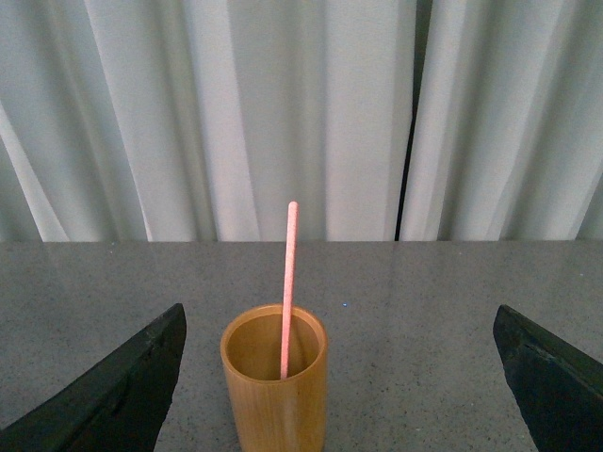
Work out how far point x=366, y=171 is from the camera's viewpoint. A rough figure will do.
roughly 59 cm

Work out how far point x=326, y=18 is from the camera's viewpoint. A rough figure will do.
roughly 48 cm

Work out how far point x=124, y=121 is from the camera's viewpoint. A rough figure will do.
roughly 54 cm

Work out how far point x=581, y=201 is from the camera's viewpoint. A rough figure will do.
roughly 60 cm

